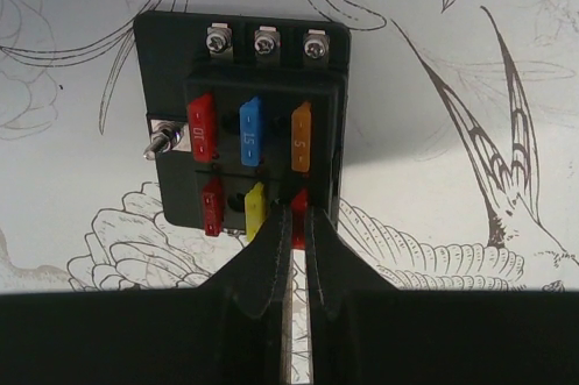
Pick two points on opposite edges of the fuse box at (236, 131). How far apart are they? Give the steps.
Physical size ≈ 7.3 cm
Edges: (231, 229), (243, 17)
Size in the image = √((243 - 231)² + (229 - 17)²) = 212 px
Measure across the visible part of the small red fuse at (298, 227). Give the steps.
Physical size ≈ 1.9 cm
Edges: (298, 193), (298, 249)
Size in the image = 249 - 193 = 56 px
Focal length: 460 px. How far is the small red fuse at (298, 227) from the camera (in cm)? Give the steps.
Distance = focal length · physical size / size in the image = 460 · 1.9 / 56 = 15.6 cm
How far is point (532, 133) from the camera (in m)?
0.147
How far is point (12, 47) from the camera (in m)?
0.165
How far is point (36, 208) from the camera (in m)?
0.204
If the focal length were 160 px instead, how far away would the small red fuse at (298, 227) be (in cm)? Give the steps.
Distance = focal length · physical size / size in the image = 160 · 1.9 / 56 = 5.4 cm
